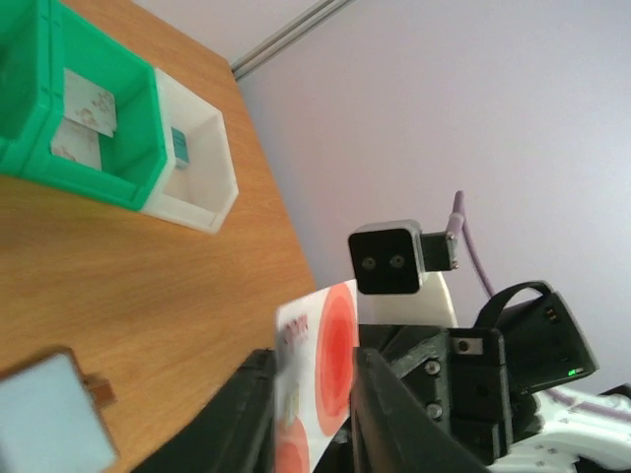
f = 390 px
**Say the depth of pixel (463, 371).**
Estimated at 21.5 centimeters.

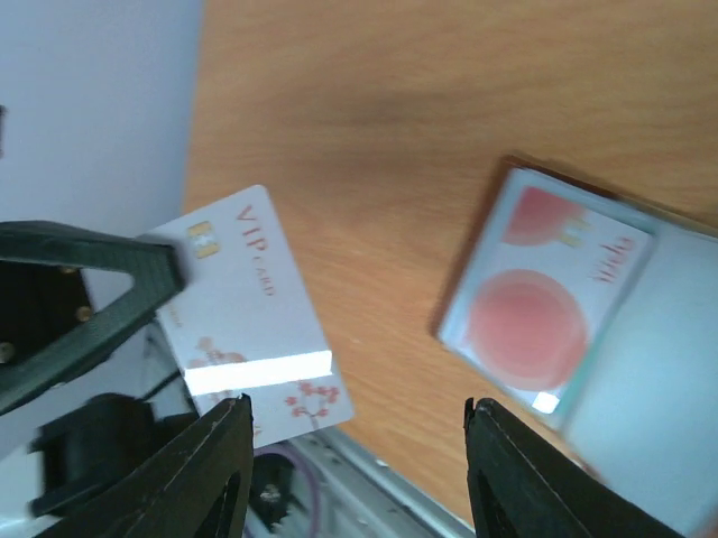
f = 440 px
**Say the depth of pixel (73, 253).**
Estimated at 14.5 centimeters.

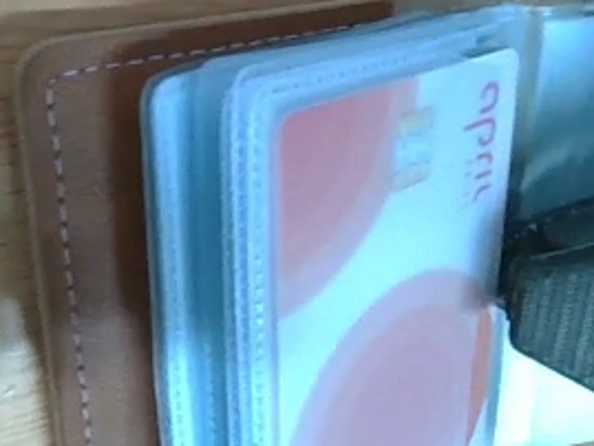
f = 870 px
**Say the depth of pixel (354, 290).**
Estimated at 12.4 centimeters.

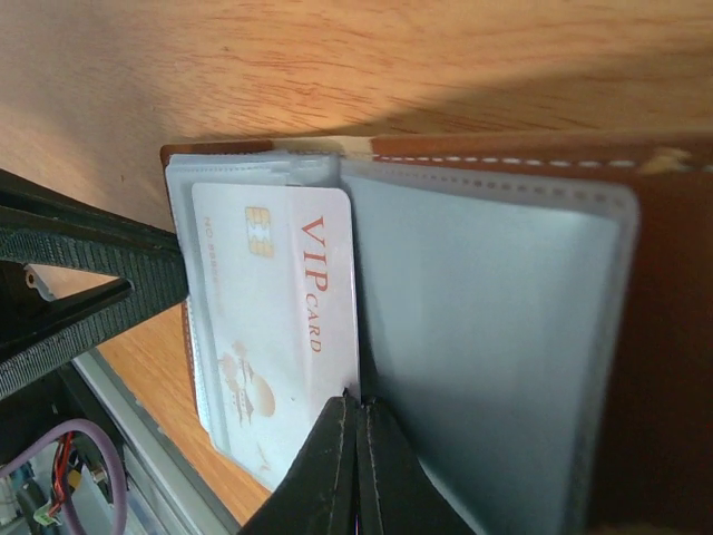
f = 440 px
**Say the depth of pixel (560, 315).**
Estimated at 6.6 centimeters.

